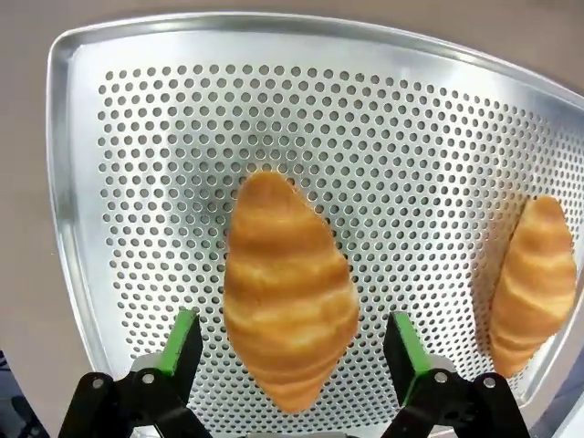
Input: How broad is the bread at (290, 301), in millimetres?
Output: ~64 millimetres
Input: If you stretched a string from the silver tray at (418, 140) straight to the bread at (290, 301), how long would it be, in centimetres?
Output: ~10.8 centimetres
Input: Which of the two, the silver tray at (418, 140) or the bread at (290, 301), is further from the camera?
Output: the silver tray
